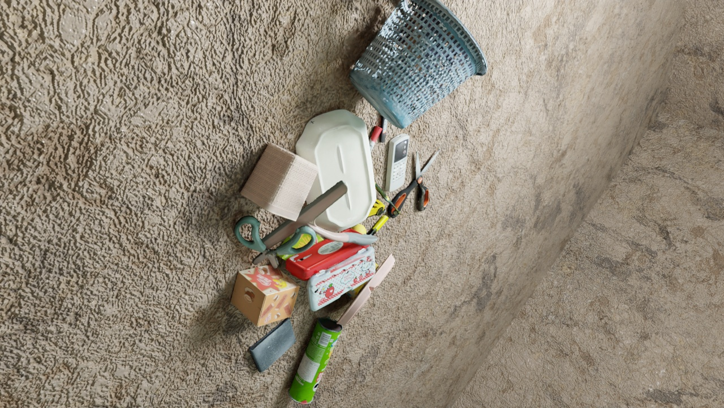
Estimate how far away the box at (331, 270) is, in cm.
114.2
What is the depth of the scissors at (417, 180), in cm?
139.8
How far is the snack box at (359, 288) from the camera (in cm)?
133.5
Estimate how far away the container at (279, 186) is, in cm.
95.3
